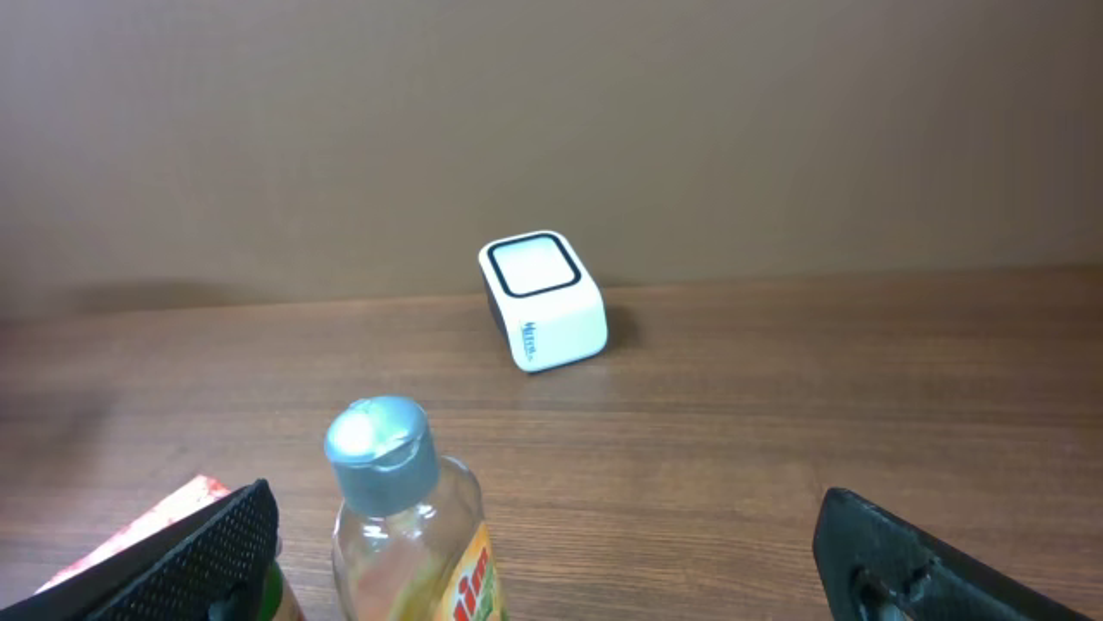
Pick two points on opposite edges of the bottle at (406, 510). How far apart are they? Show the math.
Real size ~ 4.9 cm
Edge pixels: (338, 516), (481, 505)
Size in pixels = sqrt((481 - 338)**2 + (516 - 505)**2) = 143 px
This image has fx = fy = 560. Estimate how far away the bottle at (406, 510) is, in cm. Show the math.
Depth = focal length * real size / size in pixels = 560 * 4.9 / 143 = 19.2 cm
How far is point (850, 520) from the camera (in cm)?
8.5
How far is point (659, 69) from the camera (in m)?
0.524
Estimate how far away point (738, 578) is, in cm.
28.8
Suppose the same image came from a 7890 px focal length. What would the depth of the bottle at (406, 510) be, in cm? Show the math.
Depth = focal length * real size / size in pixels = 7890 * 4.9 / 143 = 270.4 cm
